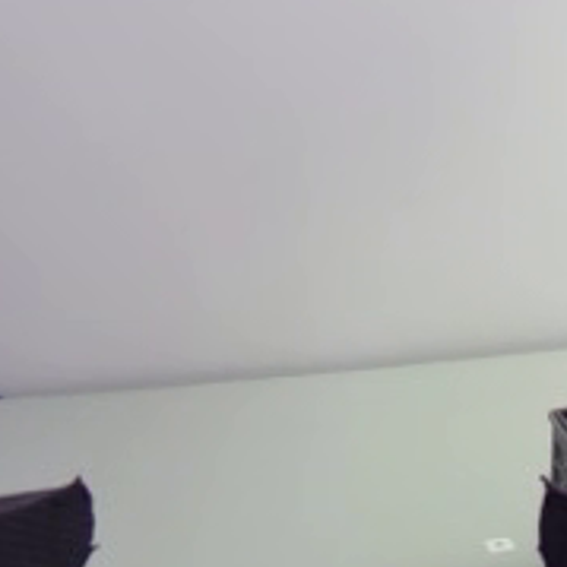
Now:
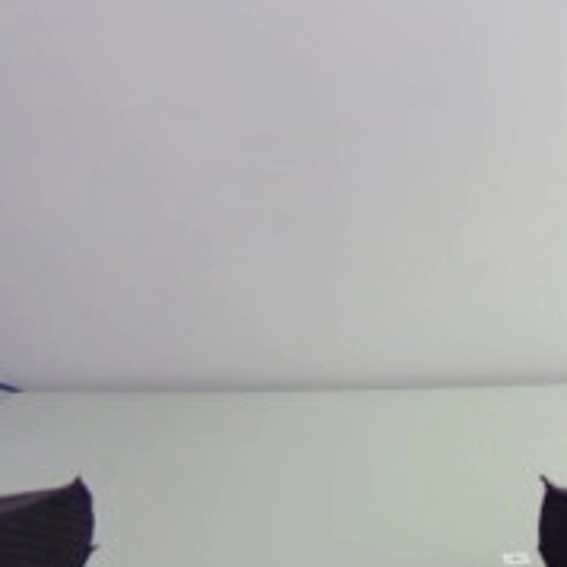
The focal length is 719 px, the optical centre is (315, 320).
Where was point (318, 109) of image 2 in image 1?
[278, 97]
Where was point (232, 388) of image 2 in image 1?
[211, 379]
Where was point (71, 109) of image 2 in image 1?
[30, 114]
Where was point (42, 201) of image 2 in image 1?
[8, 208]
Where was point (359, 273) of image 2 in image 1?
[329, 259]
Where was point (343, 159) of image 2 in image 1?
[306, 146]
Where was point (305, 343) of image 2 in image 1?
[280, 331]
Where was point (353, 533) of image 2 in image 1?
[340, 529]
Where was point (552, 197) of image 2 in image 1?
[518, 171]
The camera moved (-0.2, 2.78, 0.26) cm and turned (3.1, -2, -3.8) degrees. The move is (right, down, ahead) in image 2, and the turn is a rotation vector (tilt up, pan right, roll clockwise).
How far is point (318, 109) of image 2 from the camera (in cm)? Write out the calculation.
In image 1: (278, 97)
Lens distortion: too large to triangulate
Depth ≈ 74.6 cm
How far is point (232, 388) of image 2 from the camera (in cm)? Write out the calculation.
In image 1: (211, 379)
Lens distortion: small
Without the rotation = (211, 379) rotated by (-3.1, 2, 3.8) degrees = (231, 412)
Disparity in y = 412 - 388 = 24 px
Pixels from centre = 412 - 320 = 92 px
Depth = (focal length · move down - pixels from centre · move ahead) / disparity = (719 · 2.78 - 92 · 0.26) / 24 = (1998.82 - 23.92) / 24 = 1974.9 / 24 = 82.3 cm
